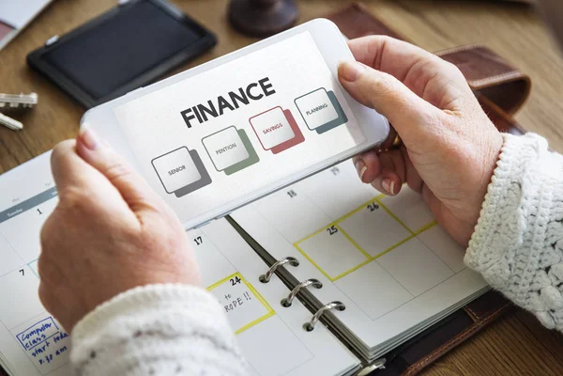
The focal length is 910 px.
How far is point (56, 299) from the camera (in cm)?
45.4
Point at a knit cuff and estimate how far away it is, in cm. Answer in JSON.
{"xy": [502, 209], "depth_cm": 50.9}
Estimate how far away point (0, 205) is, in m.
0.536
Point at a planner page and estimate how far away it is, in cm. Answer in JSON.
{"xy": [364, 251], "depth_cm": 53.3}
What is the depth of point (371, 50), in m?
0.581
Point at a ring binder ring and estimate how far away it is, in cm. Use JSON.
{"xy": [321, 312], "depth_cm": 50.0}
